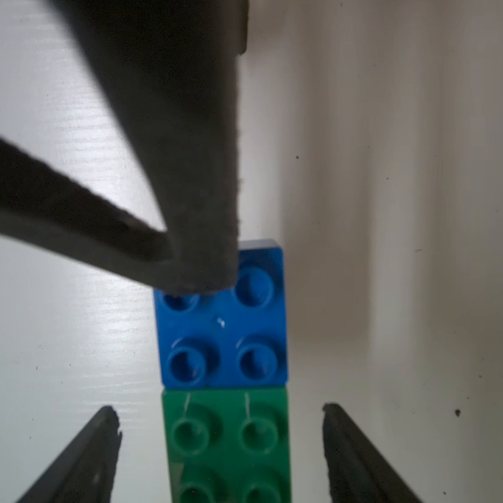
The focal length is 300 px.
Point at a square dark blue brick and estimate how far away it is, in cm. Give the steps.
Pixel: (223, 336)
Edge pixels: (156, 318), (285, 312)
Apparent size = √((285 − 156)² + (318 − 312)²) = 129 px
Real size ≈ 3.4 cm
Depth = focal length × real size ÷ apparent size = 300 × 3.4 ÷ 129 = 7.9 cm
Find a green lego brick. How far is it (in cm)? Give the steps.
Pixel: (225, 427)
Edge pixels: (168, 462), (289, 458)
Apparent size = √((289 − 168)² + (462 − 458)²) = 121 px
Real size ≈ 3.3 cm
Depth = focal length × real size ÷ apparent size = 300 × 3.3 ÷ 121 = 8.2 cm
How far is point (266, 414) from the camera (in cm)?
8.0
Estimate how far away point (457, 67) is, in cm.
14.4
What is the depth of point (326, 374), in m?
0.175
